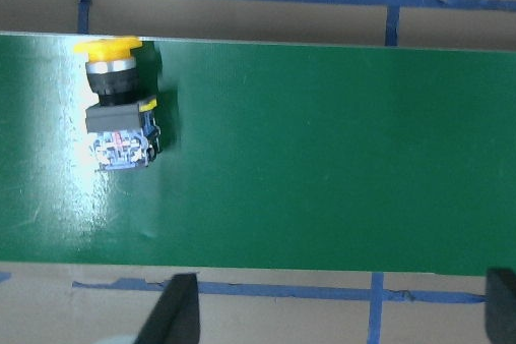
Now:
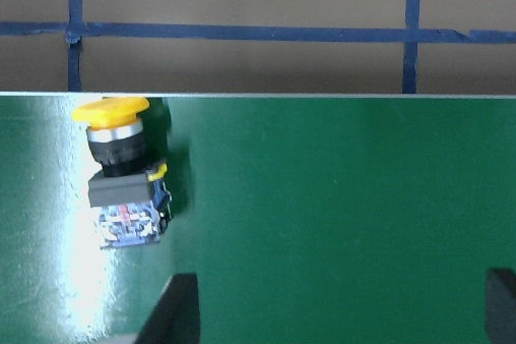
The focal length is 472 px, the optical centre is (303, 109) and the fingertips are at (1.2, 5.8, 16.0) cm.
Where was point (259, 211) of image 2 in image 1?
[239, 147]
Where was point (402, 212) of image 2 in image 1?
[370, 152]
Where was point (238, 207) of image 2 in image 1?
[220, 143]
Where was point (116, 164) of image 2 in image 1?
[111, 94]
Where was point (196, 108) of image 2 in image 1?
[184, 51]
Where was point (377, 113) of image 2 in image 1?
[347, 61]
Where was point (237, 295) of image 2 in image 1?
[217, 222]
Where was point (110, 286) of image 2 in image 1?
[102, 210]
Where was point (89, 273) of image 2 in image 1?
[84, 197]
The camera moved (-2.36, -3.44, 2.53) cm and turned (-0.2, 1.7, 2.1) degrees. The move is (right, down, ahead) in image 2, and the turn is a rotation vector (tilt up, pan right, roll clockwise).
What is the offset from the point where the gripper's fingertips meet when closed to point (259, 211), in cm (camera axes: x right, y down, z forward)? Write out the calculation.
In image 1: (239, 147)
Lens distortion: small
Corrected for the turn = (239, 147) rotated by (0.2, -1.7, -2.1) degrees = (226, 148)
Shift in y = 148 - 211 = -63 px
Pixels from centre = 148 - 109 = 39 px
Depth = (focal length × move down - pixels from centre × move ahead) / shift = (472 × (-3.44) - 39 × 2.53) / (-63) = (-1623.68 - 98.67) / (-63) = -1722.35 / (-63) = 27.3 cm
Right of the camera = (x - centre x) × depth / focal length = (259 - 303) × 27.3 / 472 = -2.5 cm
Down from the camera = (y - centre y) × depth / focal length = (211 - 109) × 27.3 / 472 = 5.9 cm
From the fingertips = (right, down, depth) - fingertips = (-2.5, 5.9, 27.3) - (1.2, 5.8, 16.0) = (-3.7, 0.1, 11.3) cm
Would closing now pinch that exact spot? no
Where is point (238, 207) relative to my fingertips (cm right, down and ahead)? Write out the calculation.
In image 1: (220, 143)
Lens distortion: small
Corrected for the turn = (220, 143) rotated by (0.2, -1.7, -2.1) degrees = (207, 145)
Shift in y = 145 - 207 = -62 px
Pixels from centre = 145 - 109 = 36 px
Depth = (focal length × move down - pixels from centre × move ahead) / shift = (472 × (-3.44) - 36 × 2.53) / (-62) = (-1623.68 - 91.08) / (-62) = -1714.76 / (-62) = 27.7 cm
Right of the camera = (x - centre x) × depth / focal length = (238 - 303) × 27.7 / 472 = -3.8 cm
Down from the camera = (y - centre y) × depth / focal length = (207 - 109) × 27.7 / 472 = 5.8 cm
From the fingertips = (right, down, depth) - fingertips = (-3.8, 5.8, 27.7) - (1.2, 5.8, 16.0) = (-5.0, 0.0, 11.7) cm
Would closing now pinch that exact spot? no
